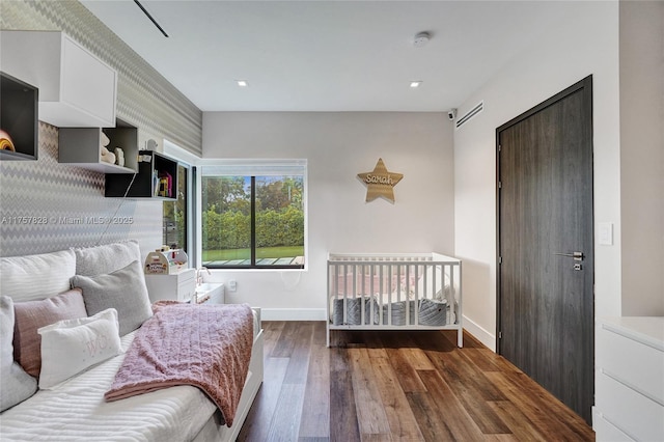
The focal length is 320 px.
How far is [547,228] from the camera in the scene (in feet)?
7.21

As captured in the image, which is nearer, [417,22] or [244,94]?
[417,22]

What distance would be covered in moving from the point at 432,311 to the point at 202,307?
80.8 inches

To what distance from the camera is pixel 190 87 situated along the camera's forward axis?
3.13 meters

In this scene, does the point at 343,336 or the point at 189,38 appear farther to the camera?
the point at 343,336

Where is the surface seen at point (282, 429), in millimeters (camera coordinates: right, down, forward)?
(-283, 1196, 1814)

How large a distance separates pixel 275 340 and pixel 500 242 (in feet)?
7.67

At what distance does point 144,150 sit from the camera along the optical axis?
233 cm

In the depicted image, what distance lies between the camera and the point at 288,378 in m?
2.41

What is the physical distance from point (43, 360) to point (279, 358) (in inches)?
70.0

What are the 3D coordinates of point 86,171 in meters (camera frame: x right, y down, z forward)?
(-1.59, -0.32, 2.05)

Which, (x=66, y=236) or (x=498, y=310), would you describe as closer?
(x=66, y=236)

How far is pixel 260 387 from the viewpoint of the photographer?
2271 millimetres

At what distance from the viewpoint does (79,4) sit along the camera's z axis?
1.93 m

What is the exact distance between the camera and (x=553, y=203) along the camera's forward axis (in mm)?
2135

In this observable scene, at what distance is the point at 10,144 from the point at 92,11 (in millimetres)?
1239

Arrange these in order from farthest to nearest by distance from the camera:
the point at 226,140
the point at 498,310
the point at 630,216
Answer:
the point at 226,140
the point at 498,310
the point at 630,216

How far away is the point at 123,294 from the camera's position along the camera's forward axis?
5.99 feet

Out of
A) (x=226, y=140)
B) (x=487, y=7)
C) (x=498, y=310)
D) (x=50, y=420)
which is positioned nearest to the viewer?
(x=50, y=420)

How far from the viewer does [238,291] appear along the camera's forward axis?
12.7ft

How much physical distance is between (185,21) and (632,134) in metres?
2.70

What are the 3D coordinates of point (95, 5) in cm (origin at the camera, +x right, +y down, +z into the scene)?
(-146, -133, 195)

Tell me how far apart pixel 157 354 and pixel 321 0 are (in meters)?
2.12
